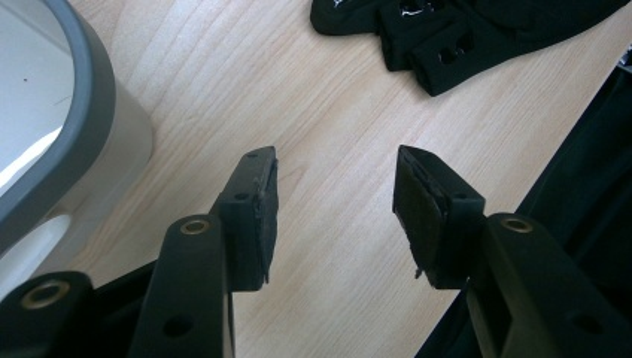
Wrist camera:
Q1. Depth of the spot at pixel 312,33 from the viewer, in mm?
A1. Around 192 millimeters.

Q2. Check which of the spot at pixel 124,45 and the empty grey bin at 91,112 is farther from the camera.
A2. The spot at pixel 124,45, it's more distant.

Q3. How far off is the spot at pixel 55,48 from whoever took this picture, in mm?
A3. Its depth is about 161 millimeters.

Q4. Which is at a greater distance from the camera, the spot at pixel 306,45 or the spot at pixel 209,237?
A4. The more distant is the spot at pixel 306,45.

